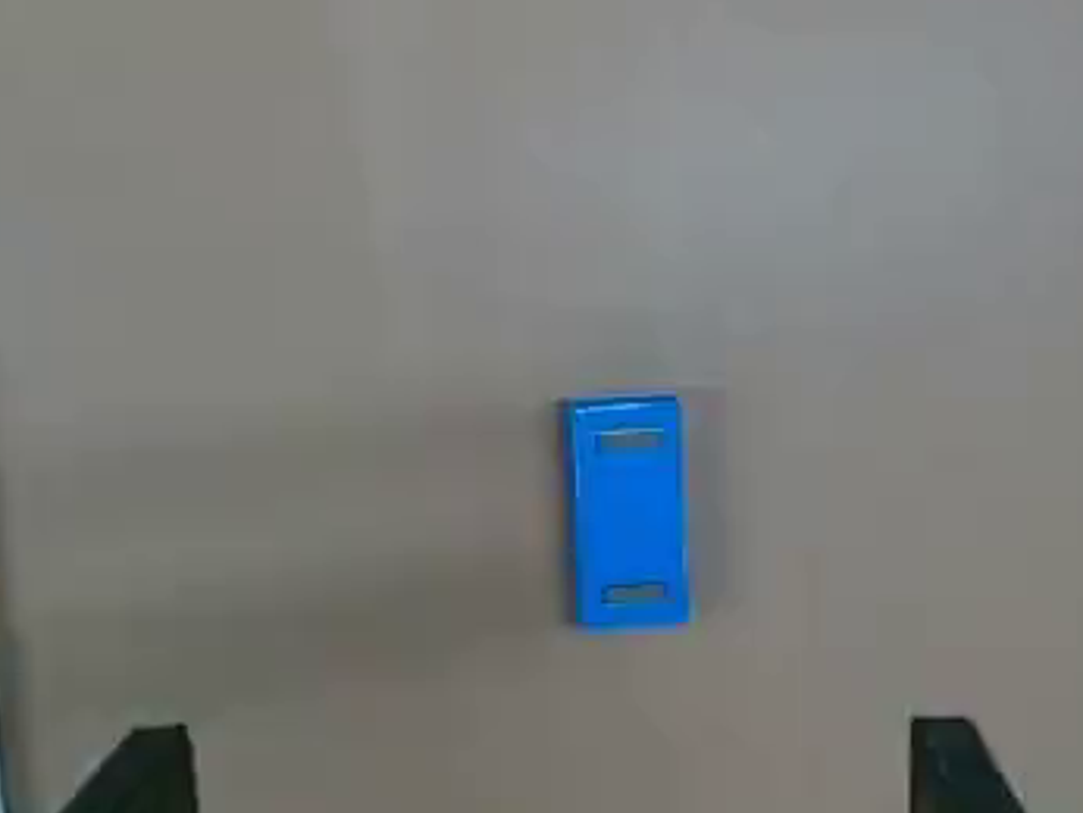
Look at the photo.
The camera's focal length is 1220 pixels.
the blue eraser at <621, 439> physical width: 5.2 centimetres
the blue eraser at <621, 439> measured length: 10.9 centimetres
